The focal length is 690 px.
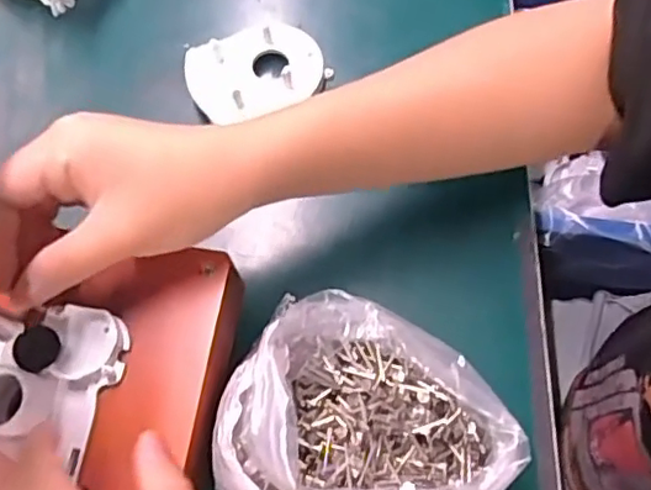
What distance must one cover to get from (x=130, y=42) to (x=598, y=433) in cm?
37.1

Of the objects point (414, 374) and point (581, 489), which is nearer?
point (414, 374)

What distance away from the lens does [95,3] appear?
18.57 inches

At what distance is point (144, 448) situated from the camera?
278 mm

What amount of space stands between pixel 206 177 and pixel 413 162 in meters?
0.109

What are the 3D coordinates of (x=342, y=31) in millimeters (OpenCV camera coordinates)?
(11, -137, 444)

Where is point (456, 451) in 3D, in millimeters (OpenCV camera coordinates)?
(57, 90, 298)

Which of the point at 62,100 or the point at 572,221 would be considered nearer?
the point at 62,100

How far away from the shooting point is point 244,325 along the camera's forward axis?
45.7cm

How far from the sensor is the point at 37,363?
11.92 inches

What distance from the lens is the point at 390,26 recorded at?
0.448 m

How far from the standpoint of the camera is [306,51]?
1.431 ft

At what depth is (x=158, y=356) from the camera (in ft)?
1.019

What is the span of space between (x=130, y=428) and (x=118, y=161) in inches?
4.47

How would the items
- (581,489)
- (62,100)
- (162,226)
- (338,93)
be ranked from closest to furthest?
(162,226) → (338,93) → (581,489) → (62,100)

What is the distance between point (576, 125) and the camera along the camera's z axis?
0.347m

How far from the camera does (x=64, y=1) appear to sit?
0.461 metres

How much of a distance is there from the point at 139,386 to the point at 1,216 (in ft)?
0.300

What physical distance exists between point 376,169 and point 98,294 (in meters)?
0.142

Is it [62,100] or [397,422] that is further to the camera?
[62,100]

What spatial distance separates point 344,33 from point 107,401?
27.0 centimetres

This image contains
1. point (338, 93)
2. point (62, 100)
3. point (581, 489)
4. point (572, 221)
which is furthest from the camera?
point (572, 221)

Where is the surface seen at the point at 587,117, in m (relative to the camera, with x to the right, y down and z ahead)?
(0.131, -0.063, 0.344)
